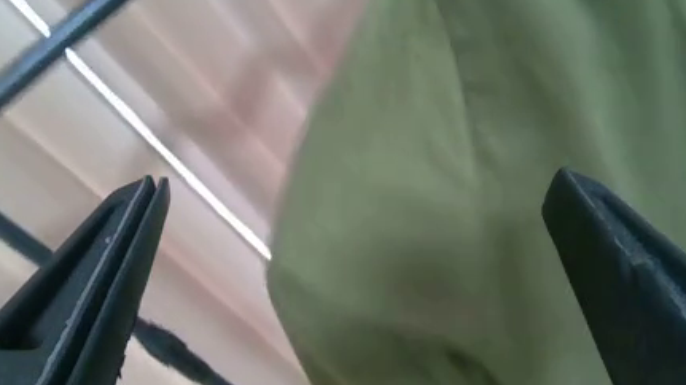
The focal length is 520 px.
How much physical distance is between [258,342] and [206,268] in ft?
0.682

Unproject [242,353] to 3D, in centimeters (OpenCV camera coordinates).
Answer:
(-18.4, 29.6, 93.0)

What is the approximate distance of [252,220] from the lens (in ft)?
2.638

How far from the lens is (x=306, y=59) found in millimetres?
771

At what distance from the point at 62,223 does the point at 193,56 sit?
29.9 centimetres

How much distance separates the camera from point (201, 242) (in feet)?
2.650

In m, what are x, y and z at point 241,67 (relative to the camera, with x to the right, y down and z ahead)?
(-0.144, -0.177, 0.729)

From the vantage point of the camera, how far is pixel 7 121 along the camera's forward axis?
656 millimetres

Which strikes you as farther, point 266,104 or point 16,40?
point 266,104

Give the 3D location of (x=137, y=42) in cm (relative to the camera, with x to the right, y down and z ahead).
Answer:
(-26.7, -19.6, 66.5)

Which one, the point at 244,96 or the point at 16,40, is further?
the point at 244,96

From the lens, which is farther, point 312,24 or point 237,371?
point 237,371

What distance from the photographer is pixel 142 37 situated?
26.34 inches

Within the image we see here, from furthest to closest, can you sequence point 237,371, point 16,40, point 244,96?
point 237,371
point 244,96
point 16,40

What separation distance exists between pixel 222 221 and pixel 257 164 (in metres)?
0.105

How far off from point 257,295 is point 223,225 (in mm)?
166

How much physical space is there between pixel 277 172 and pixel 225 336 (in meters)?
0.314

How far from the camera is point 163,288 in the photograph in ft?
2.671

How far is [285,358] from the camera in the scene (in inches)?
39.68

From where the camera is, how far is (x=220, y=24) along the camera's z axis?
27.33 inches

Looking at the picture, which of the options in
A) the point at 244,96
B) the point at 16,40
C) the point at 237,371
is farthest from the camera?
the point at 237,371

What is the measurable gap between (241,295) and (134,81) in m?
0.400

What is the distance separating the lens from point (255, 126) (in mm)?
784
